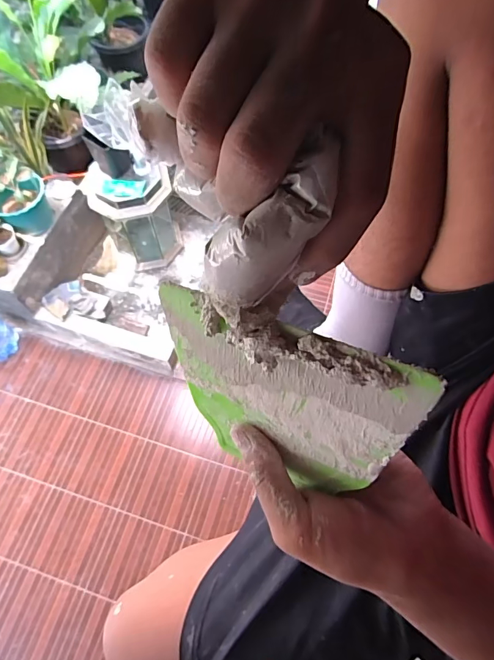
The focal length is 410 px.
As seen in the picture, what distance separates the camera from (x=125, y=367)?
2.535 metres

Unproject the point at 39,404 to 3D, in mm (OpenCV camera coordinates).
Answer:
(-1223, 438, 2443)

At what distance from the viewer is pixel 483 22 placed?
0.744 feet

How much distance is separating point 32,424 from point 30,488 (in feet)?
1.145

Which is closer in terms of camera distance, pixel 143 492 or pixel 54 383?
pixel 143 492

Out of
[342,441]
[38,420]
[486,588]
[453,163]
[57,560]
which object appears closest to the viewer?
[342,441]

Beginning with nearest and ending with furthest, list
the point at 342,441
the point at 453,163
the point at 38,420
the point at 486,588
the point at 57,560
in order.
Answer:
the point at 342,441
the point at 486,588
the point at 453,163
the point at 57,560
the point at 38,420

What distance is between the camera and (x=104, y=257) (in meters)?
2.727

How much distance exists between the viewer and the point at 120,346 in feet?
8.041

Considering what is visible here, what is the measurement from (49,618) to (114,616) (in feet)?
6.742

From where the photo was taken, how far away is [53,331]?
254.9 centimetres

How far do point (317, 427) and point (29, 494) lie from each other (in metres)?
2.516

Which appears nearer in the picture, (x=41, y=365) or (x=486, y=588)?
(x=486, y=588)

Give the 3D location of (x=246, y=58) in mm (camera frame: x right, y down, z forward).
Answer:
(0, -80, 122)

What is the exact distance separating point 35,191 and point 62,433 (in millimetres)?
1344

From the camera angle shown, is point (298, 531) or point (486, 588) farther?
point (486, 588)

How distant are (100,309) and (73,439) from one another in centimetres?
78.1

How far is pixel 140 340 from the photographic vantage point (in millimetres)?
2444

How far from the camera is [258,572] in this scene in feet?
1.379

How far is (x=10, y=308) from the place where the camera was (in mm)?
2463

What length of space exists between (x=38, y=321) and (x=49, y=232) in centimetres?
54.5

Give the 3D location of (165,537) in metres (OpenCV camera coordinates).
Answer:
(-0.424, 1.079, 2.155)

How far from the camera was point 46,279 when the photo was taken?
98.12 inches
